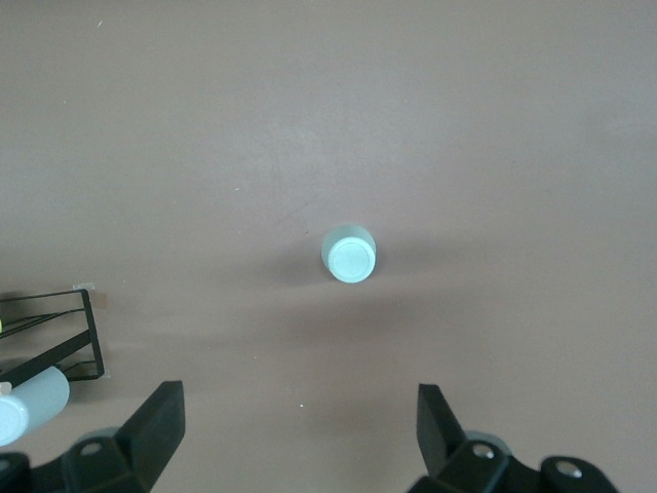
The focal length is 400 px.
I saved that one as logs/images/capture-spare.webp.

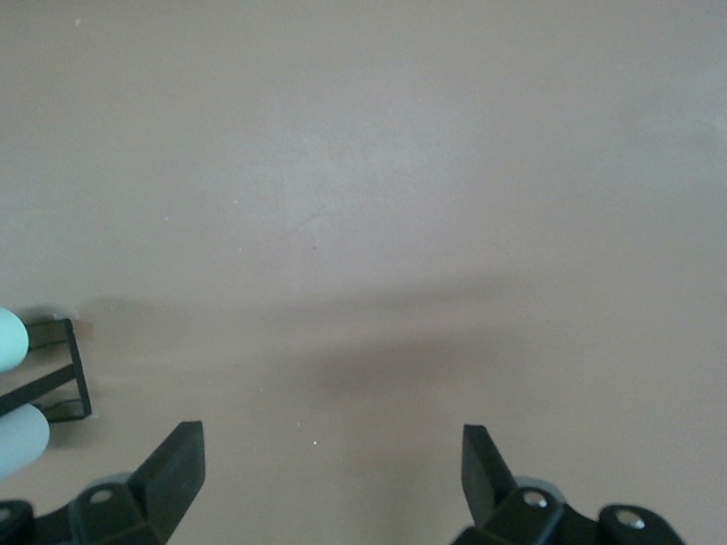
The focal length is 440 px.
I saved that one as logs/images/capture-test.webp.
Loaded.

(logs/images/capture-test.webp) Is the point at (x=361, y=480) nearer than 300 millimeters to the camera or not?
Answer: No
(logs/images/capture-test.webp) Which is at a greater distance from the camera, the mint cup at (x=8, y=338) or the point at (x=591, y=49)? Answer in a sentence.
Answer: The point at (x=591, y=49) lies farther out.
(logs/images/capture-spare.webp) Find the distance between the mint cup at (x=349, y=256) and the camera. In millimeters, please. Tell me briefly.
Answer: Around 470 millimeters.
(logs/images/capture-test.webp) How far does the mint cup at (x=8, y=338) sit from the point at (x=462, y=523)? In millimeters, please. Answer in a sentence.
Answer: It's about 590 millimeters.
